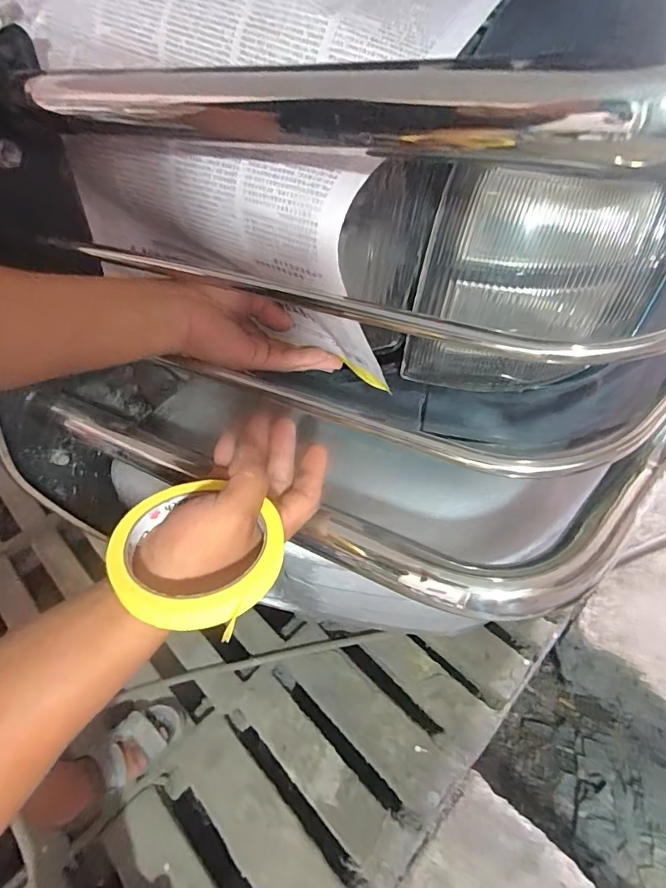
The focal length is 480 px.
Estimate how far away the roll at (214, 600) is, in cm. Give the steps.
Opposite edges: (104, 557), (283, 557)
True size ≈ 10.2 cm
Apparent size = 283 - 104 = 179 px
Distance from the camera = focal length · true size / apparent size = 480 · 10.2 / 179 = 27.4 cm
